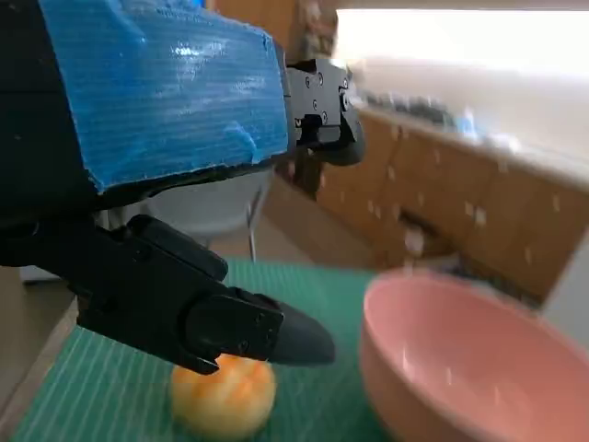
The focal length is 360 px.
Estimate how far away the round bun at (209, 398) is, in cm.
25.5
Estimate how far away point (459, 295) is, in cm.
37.6
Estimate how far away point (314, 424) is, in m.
0.28
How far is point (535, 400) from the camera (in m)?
0.31
